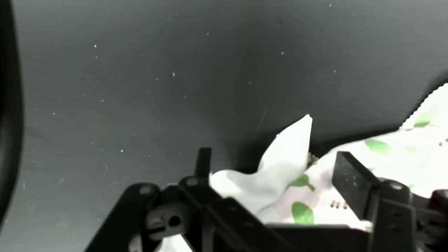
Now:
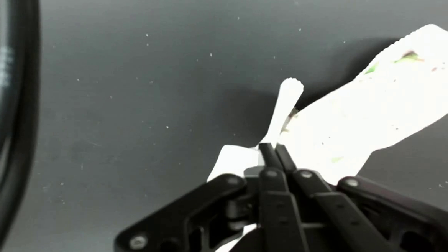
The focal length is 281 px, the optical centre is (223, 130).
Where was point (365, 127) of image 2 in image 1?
hidden
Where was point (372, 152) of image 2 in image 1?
hidden
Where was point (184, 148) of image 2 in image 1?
[142, 174]
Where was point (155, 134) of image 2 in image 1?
[108, 157]
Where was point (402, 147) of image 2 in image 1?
hidden
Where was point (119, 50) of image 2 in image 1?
[60, 59]
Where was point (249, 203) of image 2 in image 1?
on the gripper
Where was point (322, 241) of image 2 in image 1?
on the gripper
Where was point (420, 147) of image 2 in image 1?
hidden
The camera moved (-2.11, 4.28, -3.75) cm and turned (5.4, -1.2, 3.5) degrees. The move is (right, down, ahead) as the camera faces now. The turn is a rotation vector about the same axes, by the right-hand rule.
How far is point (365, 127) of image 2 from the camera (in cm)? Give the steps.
In image 1: hidden, so can't triangulate
Depth by eye ≈ 20.7 cm
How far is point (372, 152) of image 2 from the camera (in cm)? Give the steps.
In image 1: hidden, so can't triangulate
Depth by eye ≈ 24.9 cm
